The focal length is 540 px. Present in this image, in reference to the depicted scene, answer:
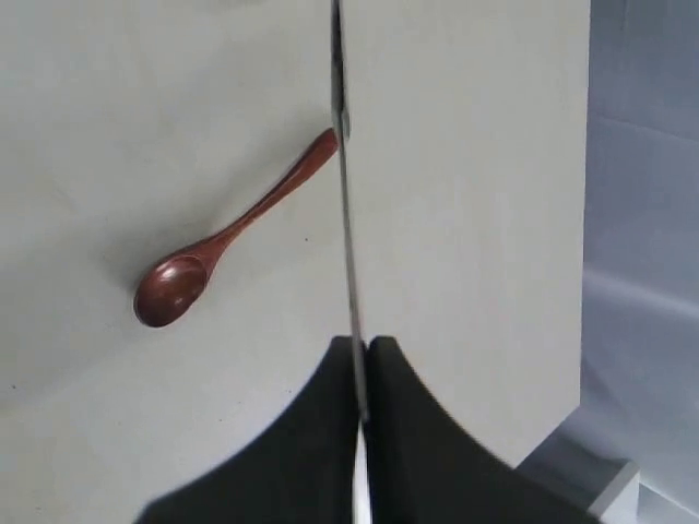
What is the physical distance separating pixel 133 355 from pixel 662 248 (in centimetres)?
83.1

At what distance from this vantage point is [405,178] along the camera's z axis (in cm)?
44.9

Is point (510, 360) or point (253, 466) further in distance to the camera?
point (510, 360)

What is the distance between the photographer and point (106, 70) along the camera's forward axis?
0.291 meters

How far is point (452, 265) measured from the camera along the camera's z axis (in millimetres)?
524

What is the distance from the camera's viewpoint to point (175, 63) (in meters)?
0.311

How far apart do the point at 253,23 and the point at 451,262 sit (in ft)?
0.954

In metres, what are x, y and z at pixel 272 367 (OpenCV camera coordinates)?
(-0.060, 0.100, 0.428)

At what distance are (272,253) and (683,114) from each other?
0.679 meters

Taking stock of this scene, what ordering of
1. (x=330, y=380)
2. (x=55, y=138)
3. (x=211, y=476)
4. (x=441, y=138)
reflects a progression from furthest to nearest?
(x=441, y=138) > (x=55, y=138) > (x=330, y=380) > (x=211, y=476)

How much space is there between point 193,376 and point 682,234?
779 mm

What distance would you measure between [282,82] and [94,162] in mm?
126

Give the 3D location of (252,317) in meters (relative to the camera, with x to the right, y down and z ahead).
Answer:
(-0.071, 0.056, 0.400)

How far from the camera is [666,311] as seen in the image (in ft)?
2.974

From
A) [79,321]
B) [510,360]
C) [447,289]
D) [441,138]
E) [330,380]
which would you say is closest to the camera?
[330,380]

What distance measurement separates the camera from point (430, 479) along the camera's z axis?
6.4 centimetres

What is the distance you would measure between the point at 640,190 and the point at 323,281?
2.176ft

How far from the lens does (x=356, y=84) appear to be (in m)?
0.390

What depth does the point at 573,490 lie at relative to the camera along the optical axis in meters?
1.245

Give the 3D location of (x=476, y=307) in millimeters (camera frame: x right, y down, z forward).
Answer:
(135, 69, 569)

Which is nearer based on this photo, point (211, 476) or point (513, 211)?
point (211, 476)

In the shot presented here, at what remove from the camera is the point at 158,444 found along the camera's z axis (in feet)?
1.269

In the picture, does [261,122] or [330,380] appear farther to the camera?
[261,122]
